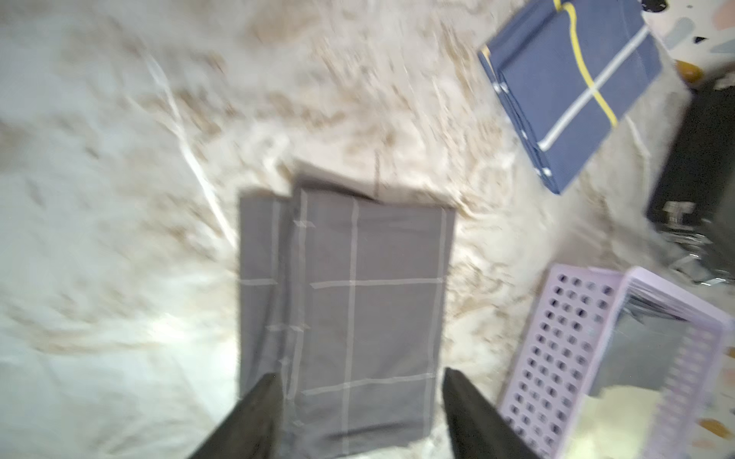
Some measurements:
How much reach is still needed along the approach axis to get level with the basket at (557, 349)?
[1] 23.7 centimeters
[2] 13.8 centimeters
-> [2]
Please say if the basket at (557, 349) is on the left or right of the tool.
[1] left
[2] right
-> [2]
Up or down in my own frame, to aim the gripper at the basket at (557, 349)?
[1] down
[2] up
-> [1]
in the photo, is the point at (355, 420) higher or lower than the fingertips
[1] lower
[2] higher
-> [1]
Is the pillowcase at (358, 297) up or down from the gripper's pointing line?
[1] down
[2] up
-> [1]
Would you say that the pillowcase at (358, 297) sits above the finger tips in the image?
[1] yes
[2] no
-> [1]
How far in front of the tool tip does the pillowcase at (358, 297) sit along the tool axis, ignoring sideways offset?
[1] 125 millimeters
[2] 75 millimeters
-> [1]
